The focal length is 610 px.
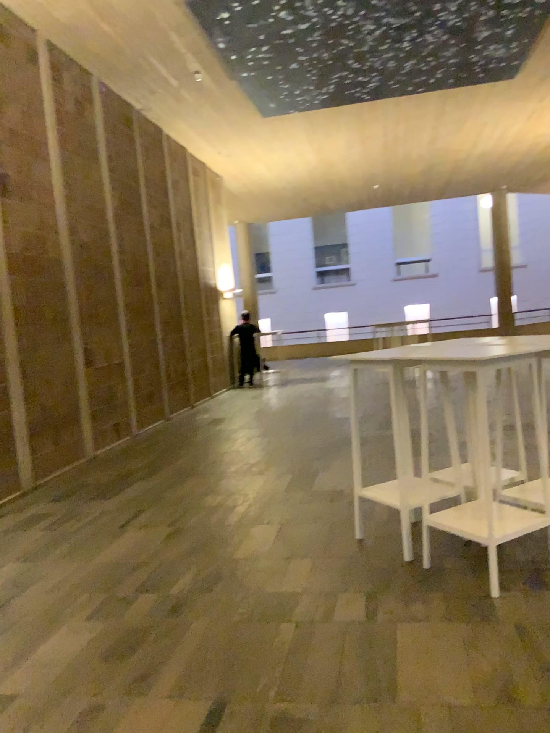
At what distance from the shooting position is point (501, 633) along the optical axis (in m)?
2.62

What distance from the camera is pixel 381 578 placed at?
3.28 m

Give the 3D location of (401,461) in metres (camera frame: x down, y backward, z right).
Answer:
(0.65, -3.86, 0.81)

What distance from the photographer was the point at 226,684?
7.99ft

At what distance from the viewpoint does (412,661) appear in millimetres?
2459

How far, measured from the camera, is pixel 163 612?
309 centimetres

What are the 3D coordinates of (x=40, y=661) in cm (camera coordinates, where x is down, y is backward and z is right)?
(136, -274, -105)

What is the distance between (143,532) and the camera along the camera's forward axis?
14.3ft

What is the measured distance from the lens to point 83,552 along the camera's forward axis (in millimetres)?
4059

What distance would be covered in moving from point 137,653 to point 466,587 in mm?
1638

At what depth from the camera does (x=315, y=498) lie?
4.76m

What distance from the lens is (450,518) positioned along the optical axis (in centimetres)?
331

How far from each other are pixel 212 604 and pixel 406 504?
122 cm

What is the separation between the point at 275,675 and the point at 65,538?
2431mm

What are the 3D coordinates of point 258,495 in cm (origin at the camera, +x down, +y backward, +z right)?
(112, -497, -13)
